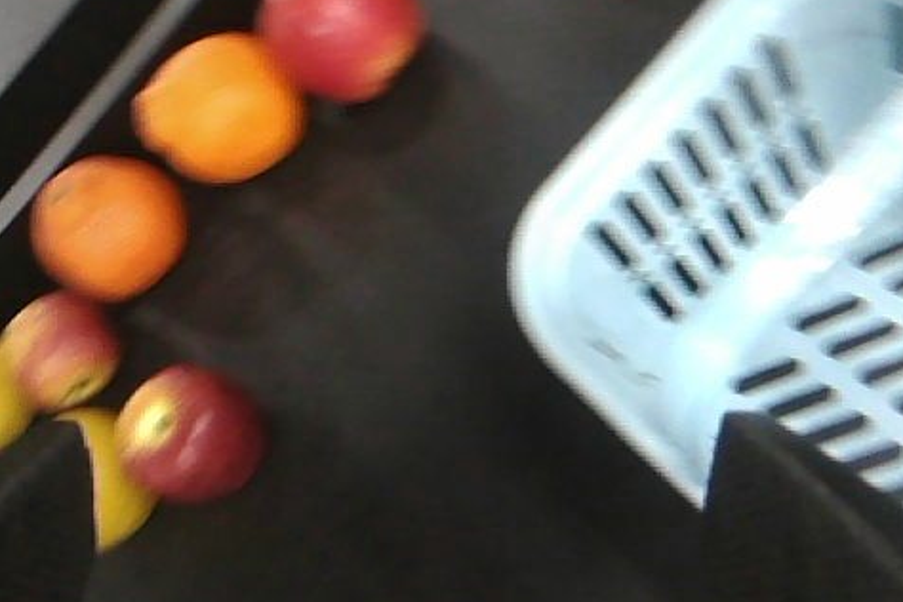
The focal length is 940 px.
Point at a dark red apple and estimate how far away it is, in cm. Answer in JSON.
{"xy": [58, 345], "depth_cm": 59.1}
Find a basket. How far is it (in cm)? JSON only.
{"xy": [892, 355], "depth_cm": 41.6}
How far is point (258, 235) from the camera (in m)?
0.622
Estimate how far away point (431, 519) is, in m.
0.490
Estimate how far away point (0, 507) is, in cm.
9.5
